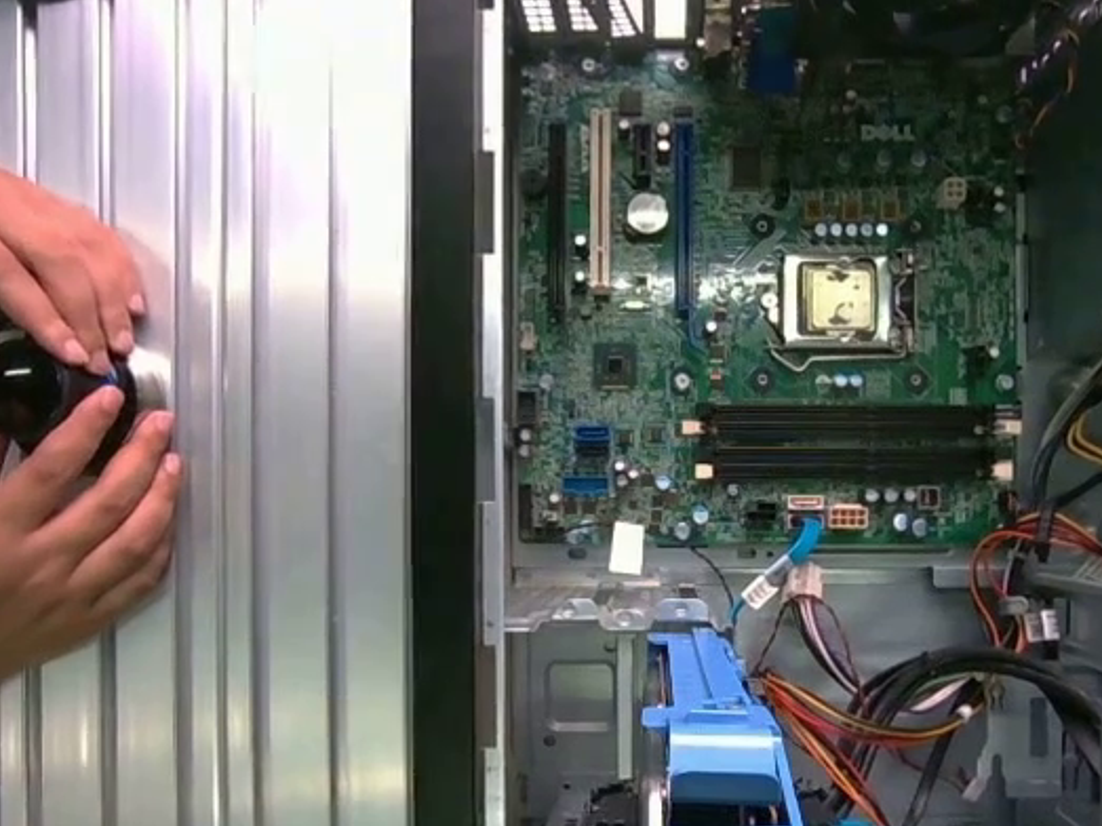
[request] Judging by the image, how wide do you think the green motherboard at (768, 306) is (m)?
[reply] 0.24m
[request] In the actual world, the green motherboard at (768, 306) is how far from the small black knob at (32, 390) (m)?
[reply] 0.35m
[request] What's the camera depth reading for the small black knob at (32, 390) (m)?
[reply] 0.38m
